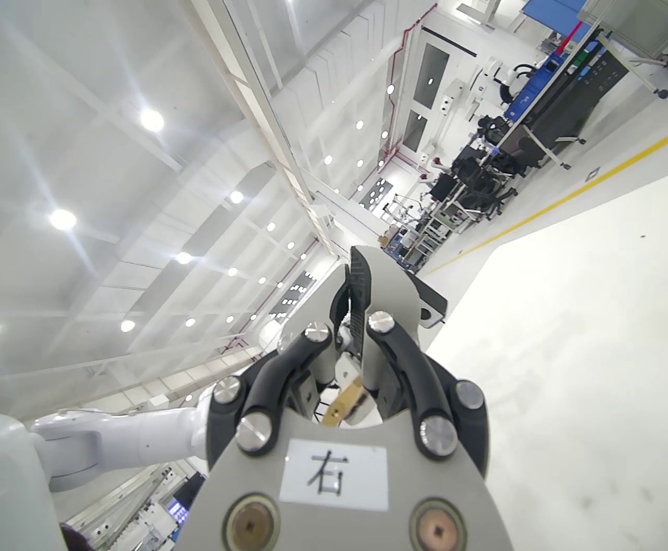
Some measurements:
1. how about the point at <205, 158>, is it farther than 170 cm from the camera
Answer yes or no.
yes
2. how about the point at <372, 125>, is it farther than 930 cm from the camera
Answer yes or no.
no
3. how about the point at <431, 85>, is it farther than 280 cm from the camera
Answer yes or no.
yes
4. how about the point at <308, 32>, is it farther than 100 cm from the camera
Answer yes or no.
yes
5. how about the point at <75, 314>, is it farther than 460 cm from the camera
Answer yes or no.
no
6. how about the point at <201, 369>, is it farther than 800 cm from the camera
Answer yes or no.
no
